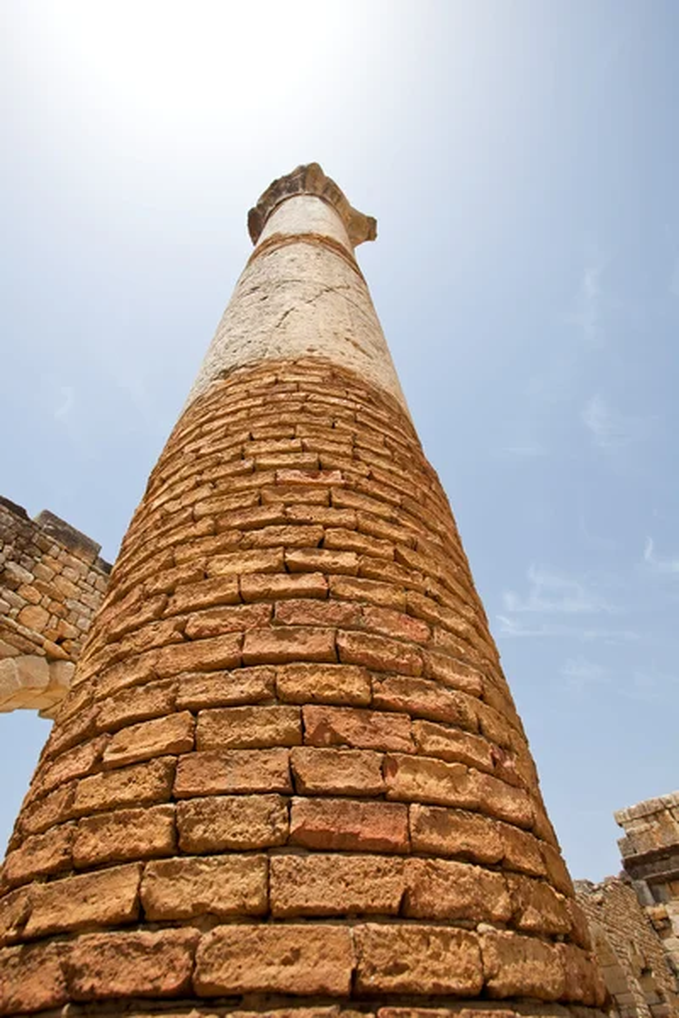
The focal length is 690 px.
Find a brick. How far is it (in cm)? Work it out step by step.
Position in the image: (275, 961)
Endpoints: (196, 964), (352, 957)
Size in pixels = √((352 − 196)² + (964 − 957)²) = 156 px
True size ≈ 24.1 cm
Depth = focal length × true size / size in pixels = 690 × 24.1 / 156 = 106.6 cm
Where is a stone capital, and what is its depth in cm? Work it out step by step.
Position in the image: (318, 190)
Endpoints: (263, 194), (375, 221)
Size in pixels = √((375 − 263)² + (221 − 194)²) = 115 px
True size ≈ 73.9 cm
Depth = focal length × true size / size in pixels = 690 × 73.9 / 115 = 443.4 cm
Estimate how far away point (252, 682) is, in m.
1.32
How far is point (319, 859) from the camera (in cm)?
114.3
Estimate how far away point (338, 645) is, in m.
1.38
